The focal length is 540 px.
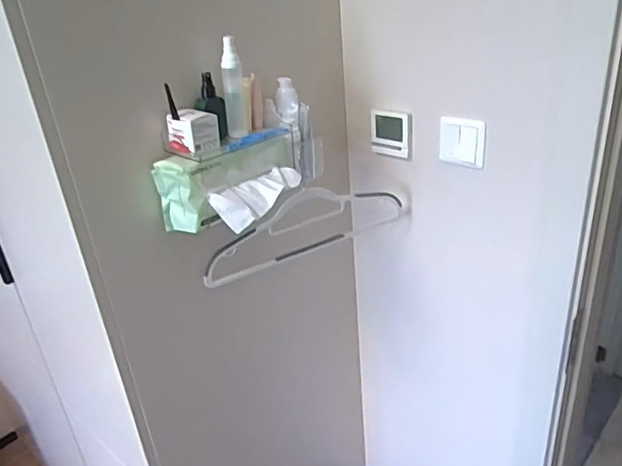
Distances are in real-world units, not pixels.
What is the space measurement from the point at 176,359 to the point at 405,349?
55.0cm

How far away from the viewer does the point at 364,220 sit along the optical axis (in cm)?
116.7

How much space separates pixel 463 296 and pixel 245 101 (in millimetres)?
607

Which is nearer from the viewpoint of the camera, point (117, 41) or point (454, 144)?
point (117, 41)

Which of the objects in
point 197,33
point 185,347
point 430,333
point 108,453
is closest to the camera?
point 197,33

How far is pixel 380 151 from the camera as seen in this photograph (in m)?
1.069

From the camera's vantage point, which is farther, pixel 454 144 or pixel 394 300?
pixel 394 300

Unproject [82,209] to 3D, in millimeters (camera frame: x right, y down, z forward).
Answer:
(-317, -33, 745)

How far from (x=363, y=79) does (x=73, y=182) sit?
58.0 cm

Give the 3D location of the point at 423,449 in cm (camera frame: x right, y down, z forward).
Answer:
(29.4, 56.6, 140.2)

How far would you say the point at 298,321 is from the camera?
1.280 meters

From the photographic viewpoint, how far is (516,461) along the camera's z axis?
1154 millimetres

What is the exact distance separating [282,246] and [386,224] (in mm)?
268

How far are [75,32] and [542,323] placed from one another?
2.903 feet

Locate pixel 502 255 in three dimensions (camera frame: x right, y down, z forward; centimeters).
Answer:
(35.8, 4.1, 100.1)

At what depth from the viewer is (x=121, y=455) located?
1.621 metres

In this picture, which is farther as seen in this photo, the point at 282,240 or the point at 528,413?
the point at 528,413

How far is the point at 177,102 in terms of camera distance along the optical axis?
2.601 ft

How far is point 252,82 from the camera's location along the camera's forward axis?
0.856 meters

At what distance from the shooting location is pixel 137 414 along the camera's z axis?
94.7 cm

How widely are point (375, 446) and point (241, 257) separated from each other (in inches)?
34.65

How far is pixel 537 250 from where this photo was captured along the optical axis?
939mm

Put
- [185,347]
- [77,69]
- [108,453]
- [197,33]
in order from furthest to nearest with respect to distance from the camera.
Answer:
[108,453], [185,347], [197,33], [77,69]
